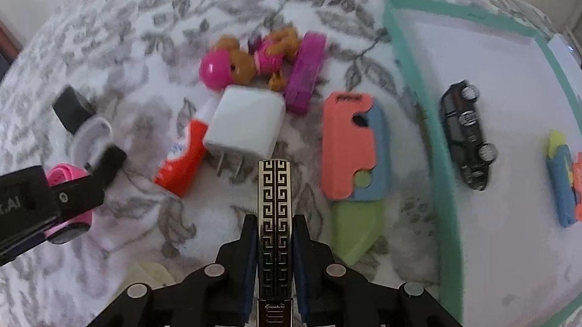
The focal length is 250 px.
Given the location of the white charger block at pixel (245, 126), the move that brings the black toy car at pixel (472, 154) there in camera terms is 13cm to the left, 2cm up and 4cm forward.
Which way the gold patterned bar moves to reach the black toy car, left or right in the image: right.
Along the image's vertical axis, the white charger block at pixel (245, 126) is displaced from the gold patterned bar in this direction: up.
